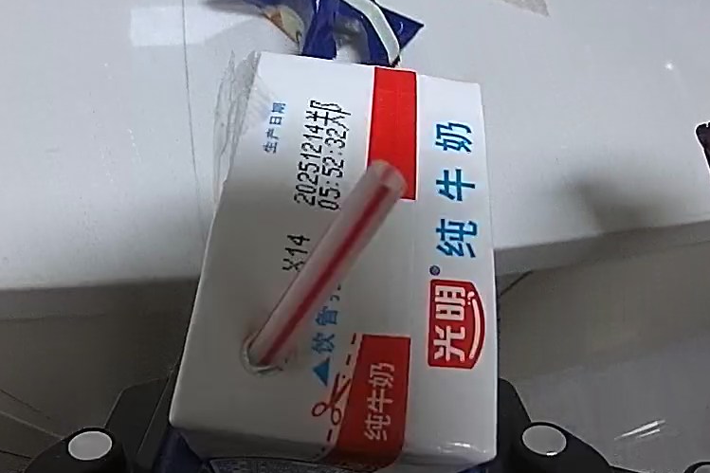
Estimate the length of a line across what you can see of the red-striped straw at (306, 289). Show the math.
True size: about 3.0 cm
Opposite edges: (250, 367), (394, 169)
Size in pixels = sqrt((394 - 250)^2 + (367 - 169)^2) = 245 px
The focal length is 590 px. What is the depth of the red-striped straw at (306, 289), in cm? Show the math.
Distance = focal length * true size / size in pixels = 590 * 3.0 / 245 = 7.2 cm
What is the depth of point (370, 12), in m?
0.260
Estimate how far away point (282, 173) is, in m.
0.083
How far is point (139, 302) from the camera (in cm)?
22.0
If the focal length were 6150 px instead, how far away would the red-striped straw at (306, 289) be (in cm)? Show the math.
Distance = focal length * true size / size in pixels = 6150 * 3.0 / 245 = 75.3 cm
